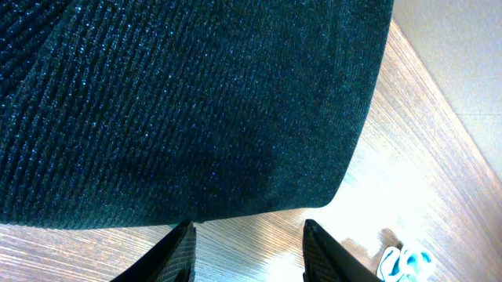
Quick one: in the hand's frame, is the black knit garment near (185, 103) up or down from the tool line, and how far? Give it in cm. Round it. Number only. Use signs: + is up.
4
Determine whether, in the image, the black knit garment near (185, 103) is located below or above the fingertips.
above
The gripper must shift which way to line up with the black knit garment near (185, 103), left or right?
left
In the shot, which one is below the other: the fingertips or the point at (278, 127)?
the fingertips
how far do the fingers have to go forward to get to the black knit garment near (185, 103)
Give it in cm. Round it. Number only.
3
